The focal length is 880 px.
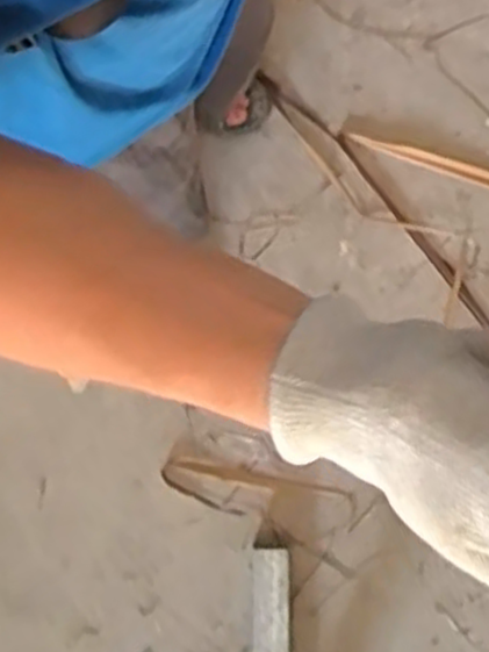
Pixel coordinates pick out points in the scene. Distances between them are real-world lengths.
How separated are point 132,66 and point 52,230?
19.0 cm

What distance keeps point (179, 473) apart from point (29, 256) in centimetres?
97.0

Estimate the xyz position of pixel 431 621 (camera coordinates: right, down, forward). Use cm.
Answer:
(25.6, 40.0, 124.3)

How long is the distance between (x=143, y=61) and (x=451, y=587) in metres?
1.00

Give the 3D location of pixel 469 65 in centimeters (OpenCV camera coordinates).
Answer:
(33.5, -38.7, 127.8)

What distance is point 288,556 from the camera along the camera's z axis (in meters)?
1.20

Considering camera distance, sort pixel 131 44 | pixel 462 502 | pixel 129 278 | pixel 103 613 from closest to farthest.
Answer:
pixel 462 502 → pixel 129 278 → pixel 131 44 → pixel 103 613

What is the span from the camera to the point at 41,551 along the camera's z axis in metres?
1.23

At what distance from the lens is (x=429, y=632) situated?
1.24 meters

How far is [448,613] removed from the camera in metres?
1.25

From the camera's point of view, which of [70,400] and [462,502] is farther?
[70,400]

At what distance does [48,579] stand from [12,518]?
94mm

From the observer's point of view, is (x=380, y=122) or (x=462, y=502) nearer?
(x=462, y=502)

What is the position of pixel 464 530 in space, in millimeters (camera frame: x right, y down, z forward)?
(55, 51, 225)

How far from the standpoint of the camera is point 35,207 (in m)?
0.30

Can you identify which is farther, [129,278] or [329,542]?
[329,542]

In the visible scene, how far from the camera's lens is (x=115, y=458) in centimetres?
124.4

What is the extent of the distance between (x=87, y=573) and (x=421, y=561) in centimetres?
46.0

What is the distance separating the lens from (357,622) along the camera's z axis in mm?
1235

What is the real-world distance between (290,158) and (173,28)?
83.2 cm

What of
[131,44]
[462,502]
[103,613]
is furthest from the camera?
[103,613]

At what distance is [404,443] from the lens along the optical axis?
235 millimetres

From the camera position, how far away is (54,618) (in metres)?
1.21
